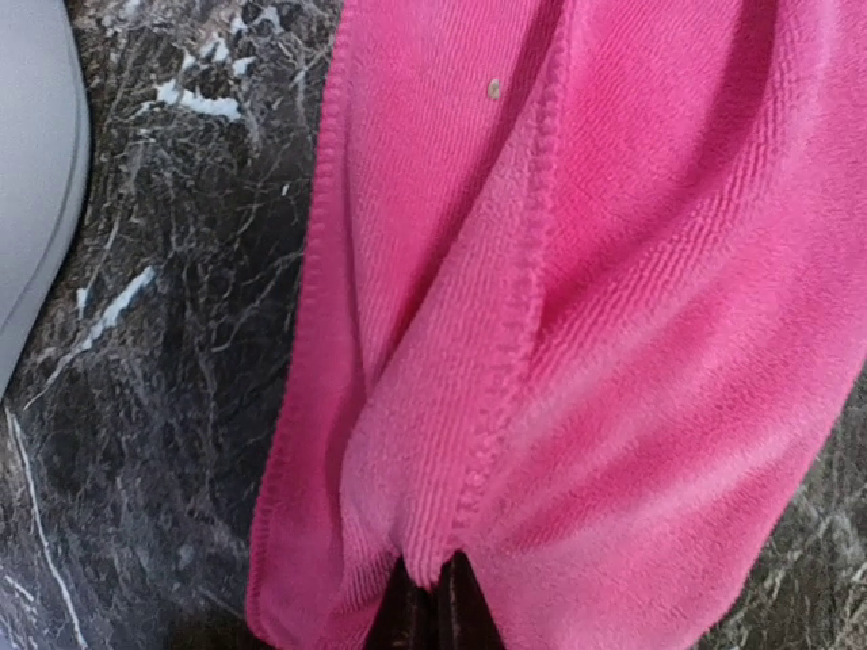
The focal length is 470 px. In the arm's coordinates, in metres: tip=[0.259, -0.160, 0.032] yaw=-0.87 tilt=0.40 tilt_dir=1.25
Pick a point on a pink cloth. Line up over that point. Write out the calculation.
Pink cloth: pixel (583, 335)
Going straight down, the gripper lands at: (449, 528)
Gap right in the picture ≈ 0.030 m
Gap up in the picture ≈ 0.052 m
Picture right, in the arm's axes = (cos(yaw), sin(yaw)) = (cos(-0.87), sin(-0.87)) = (0.645, -0.764)
Picture up, in the arm's axes = (-sin(yaw), cos(yaw)) = (0.764, 0.645)
Move = gap right × picture right + gap up × picture up = 0.030 × (0.645, -0.764) + 0.052 × (0.764, 0.645) = (0.059, 0.011) m
New position = tip + move = (0.259, -0.160) + (0.059, 0.011) = (0.318, -0.149) m
Distance to move = √(0.059² + 0.011²) = 0.060 m
Lined up before the move (within 0.02 m)? 0.060 ≥ 0.02, so no
